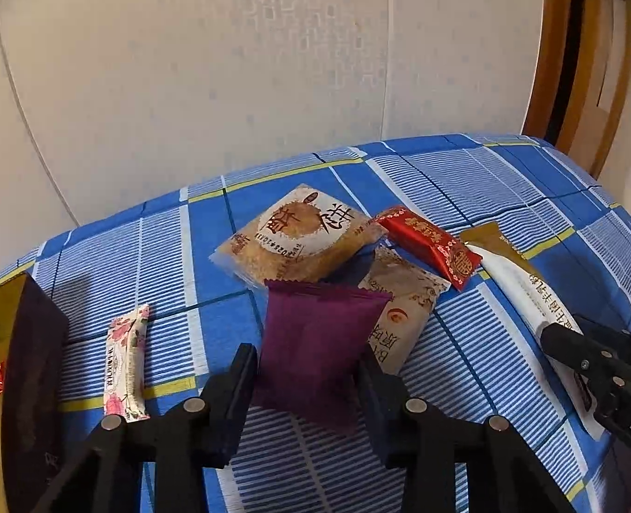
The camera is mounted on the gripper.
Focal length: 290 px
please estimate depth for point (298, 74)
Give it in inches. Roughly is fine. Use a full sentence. Along the camera's viewing axis, point (298, 74) is 10 in out.
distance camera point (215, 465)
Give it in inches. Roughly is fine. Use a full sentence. The camera is separated from point (215, 465) by 2 in.
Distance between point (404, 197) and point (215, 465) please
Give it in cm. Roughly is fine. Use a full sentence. The 3D distance between point (404, 197) and point (215, 465) comes to 22 cm.
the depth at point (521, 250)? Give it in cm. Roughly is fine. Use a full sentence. Point (521, 250) lies at roughly 18 cm from the camera.
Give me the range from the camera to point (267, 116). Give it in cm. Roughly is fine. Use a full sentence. Point (267, 116) lies at roughly 27 cm from the camera.
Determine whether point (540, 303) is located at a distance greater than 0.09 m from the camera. yes
